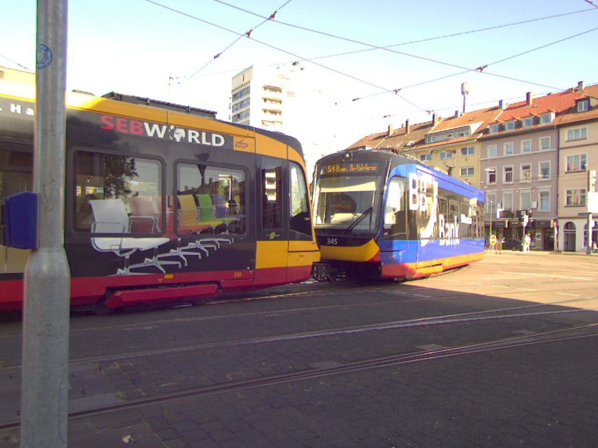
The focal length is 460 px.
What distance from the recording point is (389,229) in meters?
11.5

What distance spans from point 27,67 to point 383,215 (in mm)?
10434

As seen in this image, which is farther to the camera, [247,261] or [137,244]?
[247,261]

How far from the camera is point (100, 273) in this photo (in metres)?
6.69

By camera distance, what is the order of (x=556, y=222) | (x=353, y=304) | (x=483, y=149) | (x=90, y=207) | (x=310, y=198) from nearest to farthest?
(x=90, y=207) < (x=353, y=304) < (x=310, y=198) < (x=556, y=222) < (x=483, y=149)

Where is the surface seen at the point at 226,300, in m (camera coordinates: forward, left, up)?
(8.49, 1.35, -1.37)

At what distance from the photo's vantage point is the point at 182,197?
7677 mm

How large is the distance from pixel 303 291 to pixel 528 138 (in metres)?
59.3

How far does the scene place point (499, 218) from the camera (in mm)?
62255

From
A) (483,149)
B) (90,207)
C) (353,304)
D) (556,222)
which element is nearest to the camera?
(90,207)

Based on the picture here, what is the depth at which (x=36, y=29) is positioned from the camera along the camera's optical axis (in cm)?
150

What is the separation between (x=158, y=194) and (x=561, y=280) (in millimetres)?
12026

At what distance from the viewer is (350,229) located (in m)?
11.6

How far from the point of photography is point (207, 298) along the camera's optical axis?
8535mm

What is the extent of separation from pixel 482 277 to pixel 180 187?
10.1m

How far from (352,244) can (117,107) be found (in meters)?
6.32

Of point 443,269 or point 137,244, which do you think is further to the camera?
point 443,269

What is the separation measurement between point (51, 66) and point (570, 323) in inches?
317

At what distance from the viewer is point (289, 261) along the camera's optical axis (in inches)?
373

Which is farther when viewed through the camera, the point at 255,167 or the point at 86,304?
the point at 255,167

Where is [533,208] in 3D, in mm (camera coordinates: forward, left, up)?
(60580, -28612, 1815)

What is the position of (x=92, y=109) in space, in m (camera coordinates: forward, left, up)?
(6.66, 3.09, 1.66)

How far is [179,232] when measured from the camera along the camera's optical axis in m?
7.63
